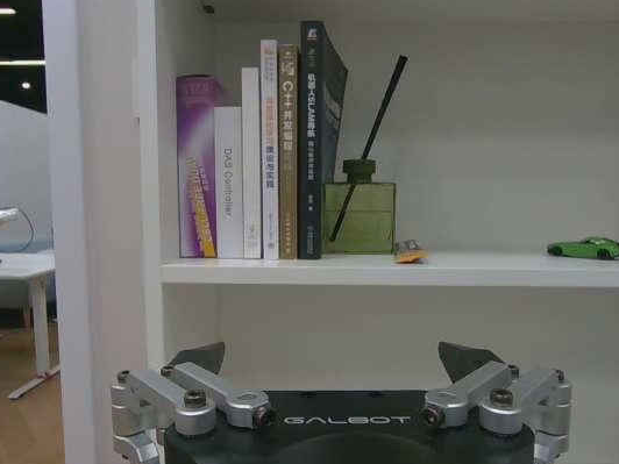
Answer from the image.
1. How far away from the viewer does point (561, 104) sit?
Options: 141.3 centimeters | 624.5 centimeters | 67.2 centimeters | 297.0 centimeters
67.2 centimeters
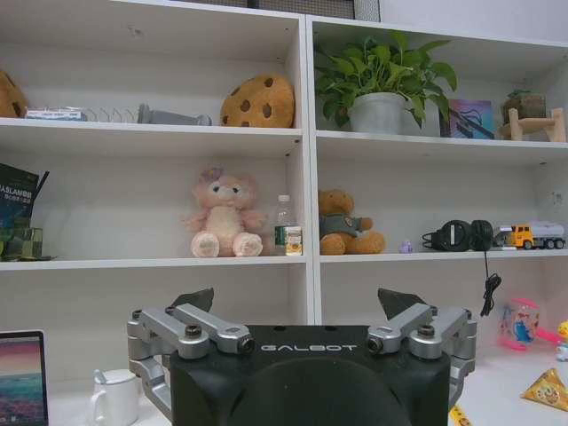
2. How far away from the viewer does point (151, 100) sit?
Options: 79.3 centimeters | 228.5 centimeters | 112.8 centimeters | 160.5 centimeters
112.8 centimeters
